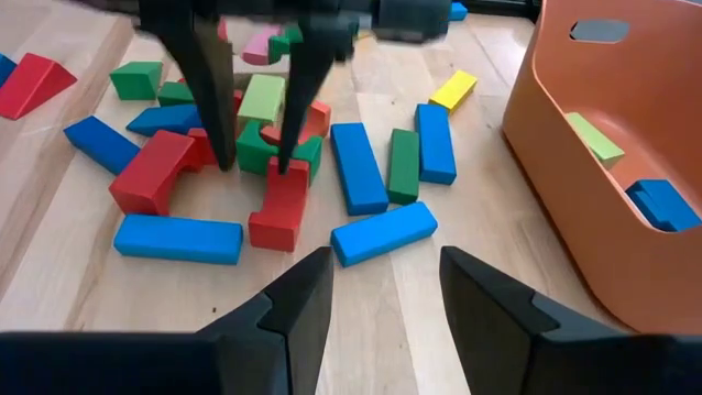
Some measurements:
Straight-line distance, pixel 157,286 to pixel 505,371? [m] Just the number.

0.208

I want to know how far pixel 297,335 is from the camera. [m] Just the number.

0.065

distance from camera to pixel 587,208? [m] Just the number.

0.238

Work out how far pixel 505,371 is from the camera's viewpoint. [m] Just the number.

0.068

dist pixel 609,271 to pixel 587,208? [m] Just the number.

0.042

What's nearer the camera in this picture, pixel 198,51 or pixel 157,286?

pixel 198,51

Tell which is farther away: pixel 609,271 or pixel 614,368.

pixel 609,271

